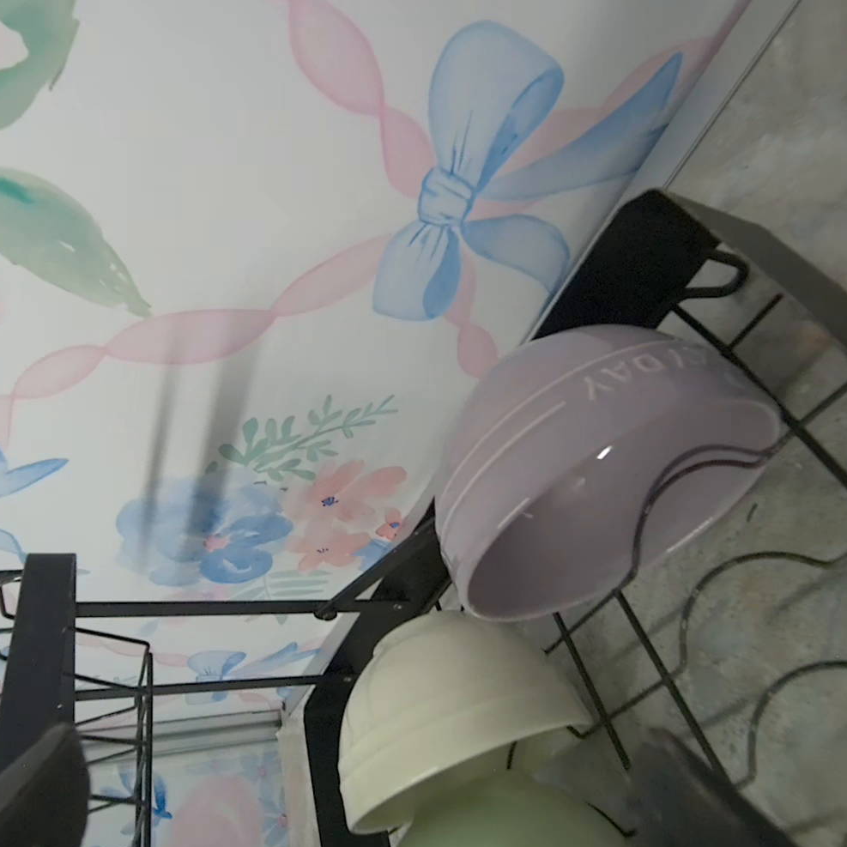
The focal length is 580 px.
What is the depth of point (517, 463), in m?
0.174
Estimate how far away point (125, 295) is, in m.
0.295
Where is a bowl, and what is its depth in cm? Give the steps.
Position in the image: (610, 402)
Edge pixels: (450, 572), (700, 344)
Span in the image = sqrt((700 - 450)^2 + (572 - 344)^2) = 338 px
Physical span: about 10.0 cm
Distance from the camera = focal length * physical span / span in the image = 580 * 10.0 / 338 = 17.2 cm
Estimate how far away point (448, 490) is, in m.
0.194
